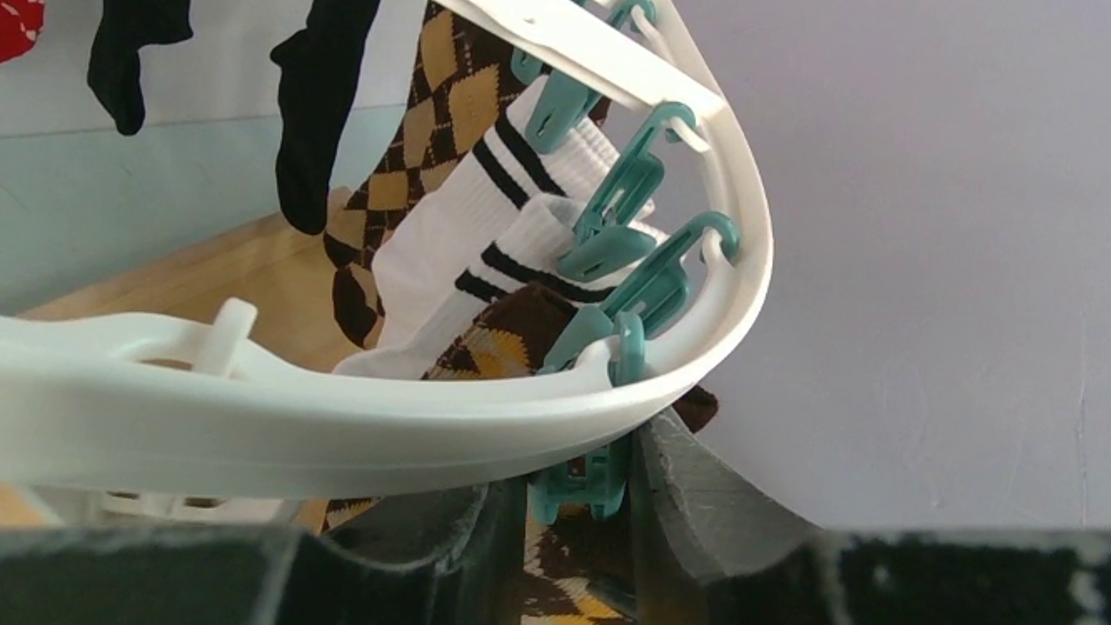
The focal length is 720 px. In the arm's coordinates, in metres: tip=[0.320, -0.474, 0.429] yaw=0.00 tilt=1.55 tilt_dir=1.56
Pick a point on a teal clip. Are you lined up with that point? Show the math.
Teal clip: at (581, 487)
Where the gripper would land if lowered straight down: (581, 399)
Gap right in the picture ≈ 0.000 m
Gap up in the picture ≈ -0.020 m
Picture right, in the arm's axes = (cos(yaw), sin(yaw)) = (cos(0.00), sin(0.00)) = (1.000, 0.000)
Picture up, in the arm's axes = (-sin(yaw), cos(yaw)) = (0.000, 1.000)
Move = gap right · picture right + gap up · picture up = 0.000 · (1.000, 0.000) + (-0.020) · (0.000, 1.000) = (0.000, -0.020) m
Target = tip + move = (0.320, -0.474) + (0.000, -0.020) = (0.320, -0.494) m
Length of the move = √(0.000² + (-0.020)²) = 0.02000 m
Lined up (within 0.02 m)? 0.02000 ≥ 0.02, so no
